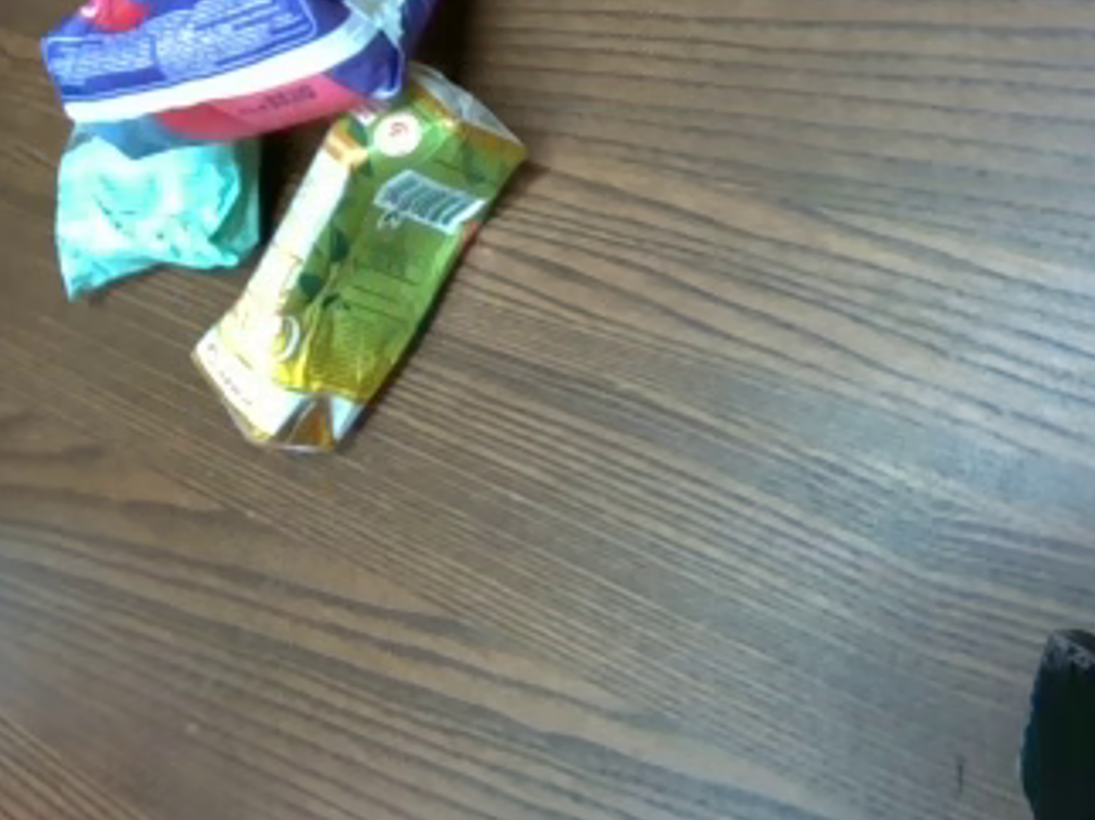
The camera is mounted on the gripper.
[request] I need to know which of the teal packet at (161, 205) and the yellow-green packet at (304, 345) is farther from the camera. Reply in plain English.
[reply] Measured from the camera, the farther of the teal packet at (161, 205) and the yellow-green packet at (304, 345) is the teal packet.
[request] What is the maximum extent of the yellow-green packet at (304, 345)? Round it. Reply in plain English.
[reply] End to end, the yellow-green packet at (304, 345) spans about 13 cm.
